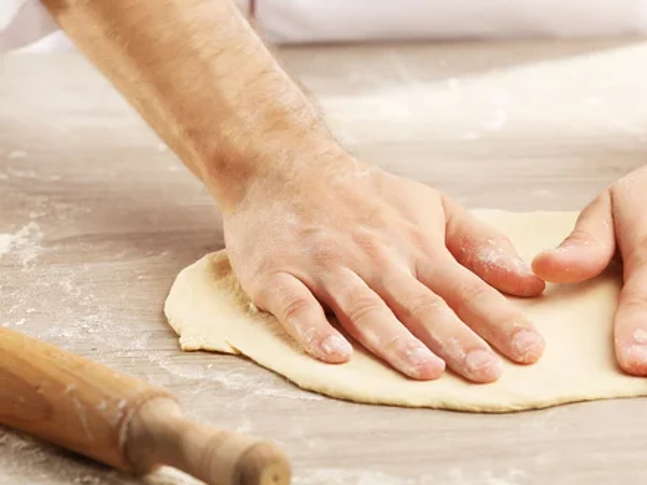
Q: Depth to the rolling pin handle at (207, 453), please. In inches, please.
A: roughly 33.2 in
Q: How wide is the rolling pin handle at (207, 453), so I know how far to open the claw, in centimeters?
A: roughly 2.4 cm
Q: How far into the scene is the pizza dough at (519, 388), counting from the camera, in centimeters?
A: roughly 96.1 cm
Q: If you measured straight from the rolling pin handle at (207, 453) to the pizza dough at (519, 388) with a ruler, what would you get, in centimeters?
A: roughly 19.4 cm
